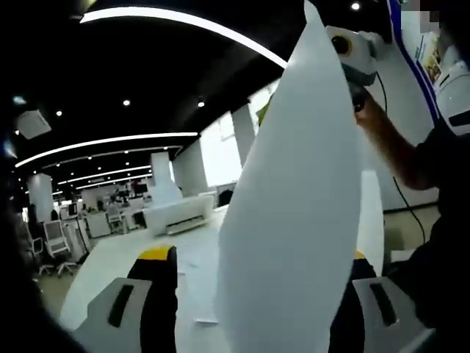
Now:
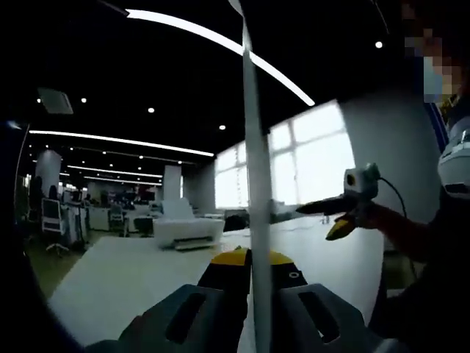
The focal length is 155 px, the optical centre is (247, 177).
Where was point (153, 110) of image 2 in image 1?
[128, 102]
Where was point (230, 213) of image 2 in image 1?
[222, 188]
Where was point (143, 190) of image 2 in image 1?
[135, 184]
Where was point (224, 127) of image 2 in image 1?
[203, 104]
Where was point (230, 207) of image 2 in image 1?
[222, 183]
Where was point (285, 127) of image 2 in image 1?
[264, 94]
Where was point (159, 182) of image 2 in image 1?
[149, 172]
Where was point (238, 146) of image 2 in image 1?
[220, 120]
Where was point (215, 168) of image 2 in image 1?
[201, 147]
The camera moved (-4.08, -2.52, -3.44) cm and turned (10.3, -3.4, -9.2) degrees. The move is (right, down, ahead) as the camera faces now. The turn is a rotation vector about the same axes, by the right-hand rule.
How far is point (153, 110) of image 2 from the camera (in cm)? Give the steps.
In image 1: (128, 102)
Lens distortion: too large to triangulate
Estimated depth ≈ 215.6 cm
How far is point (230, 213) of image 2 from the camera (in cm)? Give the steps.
In image 1: (222, 188)
Lens distortion: small
With the camera's turn undone = (222, 188) rotated by (-10.3, 3.4, 9.2) degrees = (227, 213)
Disparity in x = 227 − 230 = -3 px, too small to triangulate
Estimated depth ≈ 293.0 cm
